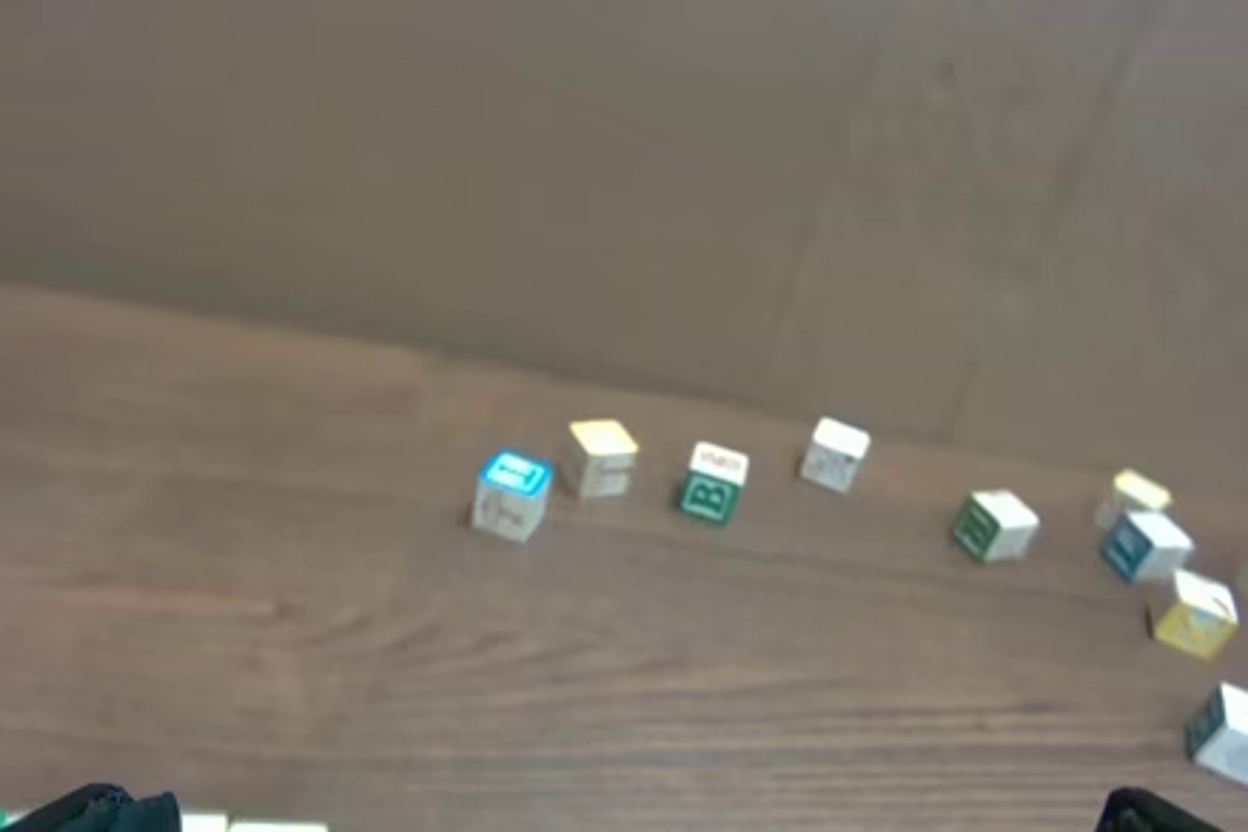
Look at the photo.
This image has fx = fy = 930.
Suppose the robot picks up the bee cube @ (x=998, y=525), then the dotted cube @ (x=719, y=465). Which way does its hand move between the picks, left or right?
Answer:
Left
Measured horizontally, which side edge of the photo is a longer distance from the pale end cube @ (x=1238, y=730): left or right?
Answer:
Left
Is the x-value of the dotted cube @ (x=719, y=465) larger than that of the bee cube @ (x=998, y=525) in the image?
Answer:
No
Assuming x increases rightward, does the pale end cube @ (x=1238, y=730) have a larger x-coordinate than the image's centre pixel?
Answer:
Yes
